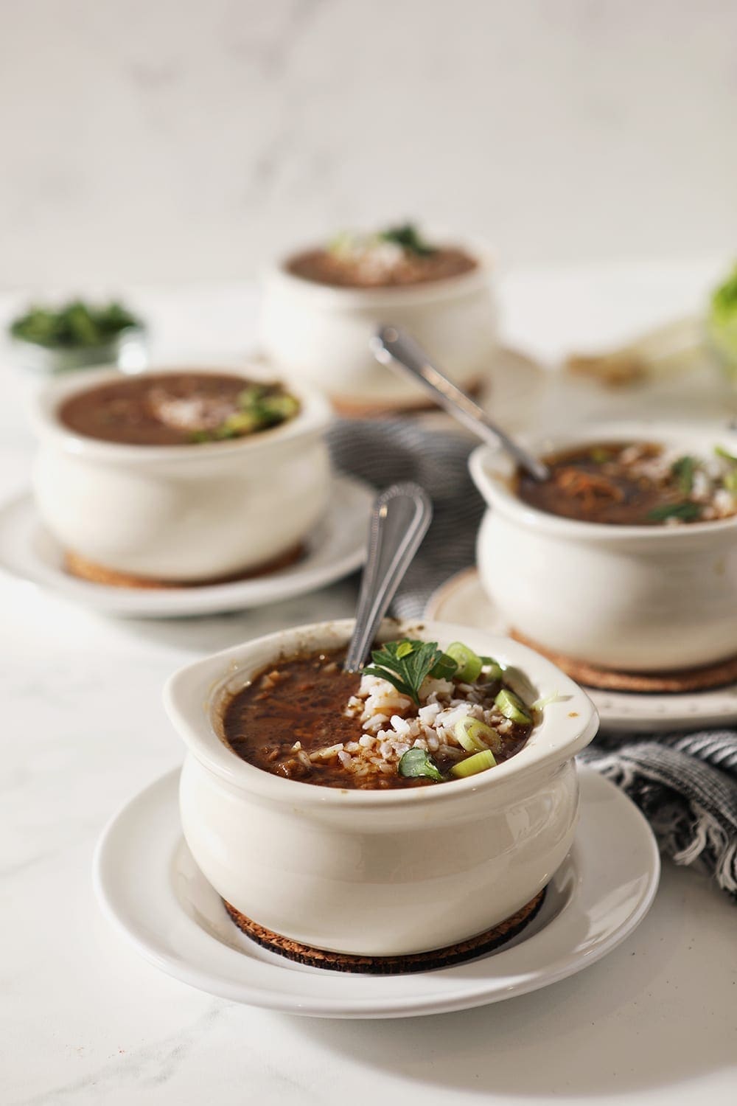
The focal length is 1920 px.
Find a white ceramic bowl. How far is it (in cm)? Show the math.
Location: (368, 832)
Opposite edges: (183, 805), (573, 825)
Apparent size = √((573 - 183)² + (825 - 805)²) = 391 px
True size ≈ 11.2 cm
Depth = focal length × true size / apparent size = 1920 × 11.2 / 391 = 55.0 cm
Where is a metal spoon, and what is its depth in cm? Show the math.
Location: (387, 561)
Opposite edges: (351, 672), (411, 484)
Apparent size = √((411 - 351)² + (672 - 484)²) = 197 px
True size ≈ 7.0 cm
Depth = focal length × true size / apparent size = 1920 × 7.0 / 197 = 68.2 cm
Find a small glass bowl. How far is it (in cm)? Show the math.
Location: (85, 355)
Opposite edges: (13, 358), (147, 349)
Apparent size = √((147 - 13)² + (358 - 349)²) = 134 px
True size ≈ 7.2 cm
Depth = focal length × true size / apparent size = 1920 × 7.2 / 134 = 103.2 cm
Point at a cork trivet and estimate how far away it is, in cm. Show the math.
Location: (391, 962)
Opposite edges: (248, 936), (531, 920)
Apparent size = √((531 - 248)² + (936 - 920)²) = 283 px
True size ≈ 8.3 cm
Depth = focal length × true size / apparent size = 1920 × 8.3 / 283 = 56.3 cm
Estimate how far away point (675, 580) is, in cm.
68.4
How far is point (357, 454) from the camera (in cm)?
90.8
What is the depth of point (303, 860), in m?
0.544
